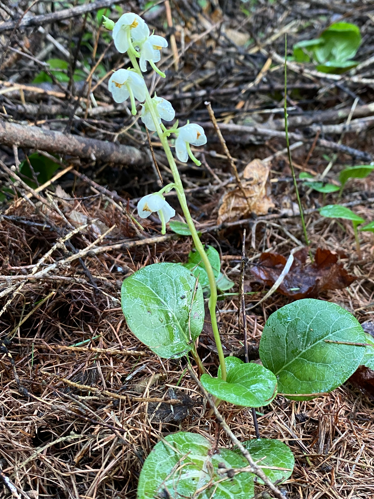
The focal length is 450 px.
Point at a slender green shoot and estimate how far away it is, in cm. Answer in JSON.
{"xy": [288, 142], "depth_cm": 26.8}
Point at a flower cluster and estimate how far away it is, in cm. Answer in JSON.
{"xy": [151, 108], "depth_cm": 18.3}
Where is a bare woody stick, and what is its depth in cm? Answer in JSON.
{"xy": [226, 149], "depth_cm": 27.9}
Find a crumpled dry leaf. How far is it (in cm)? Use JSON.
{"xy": [303, 273], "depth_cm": 27.1}
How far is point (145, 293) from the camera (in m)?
0.203
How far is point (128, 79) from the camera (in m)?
0.182
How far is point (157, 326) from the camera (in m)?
0.200
